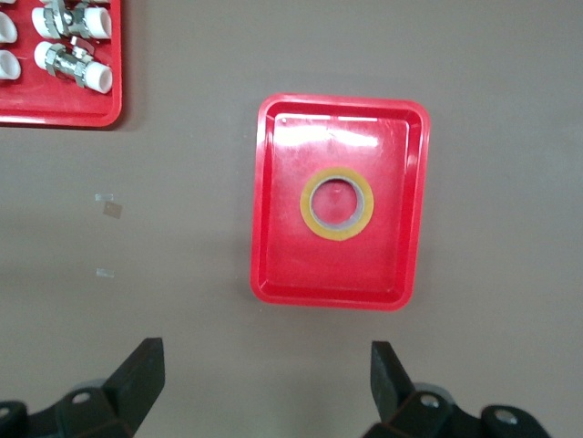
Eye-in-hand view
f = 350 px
- The distance from the gripper fingertips to the tape at (344, 230) is what? I need it in cm. Round it. Digits only.
= 40
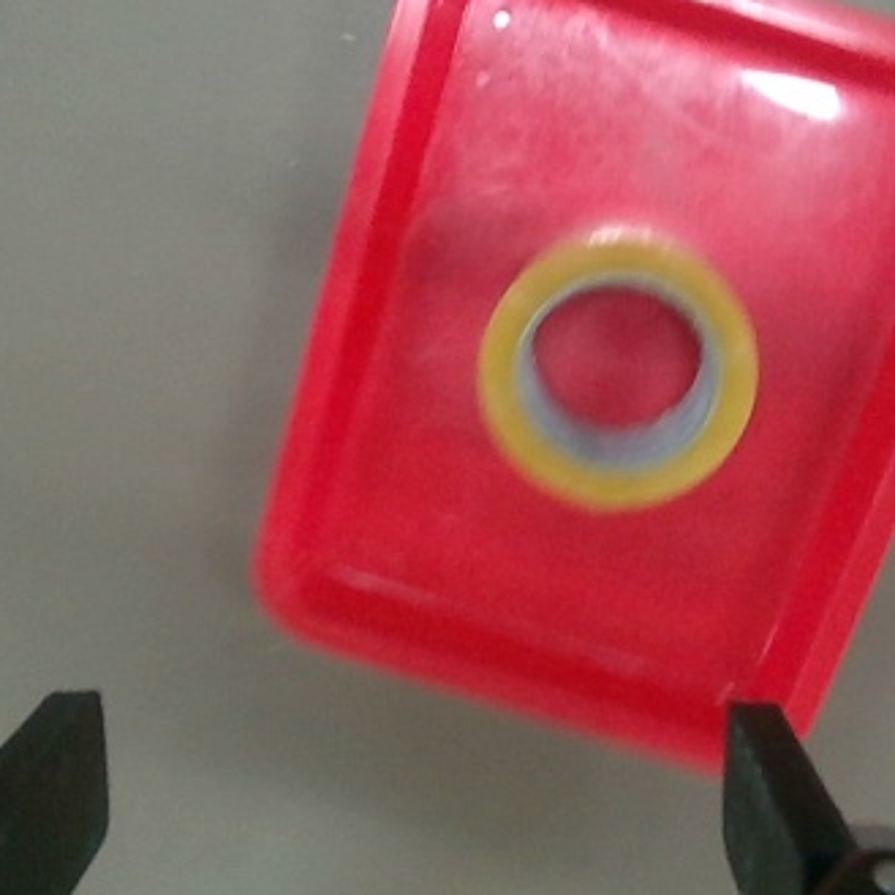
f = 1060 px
- The distance from the gripper fingertips to the tape at (591, 466) is what? I need it in cm. Round it. Digits only.
= 29
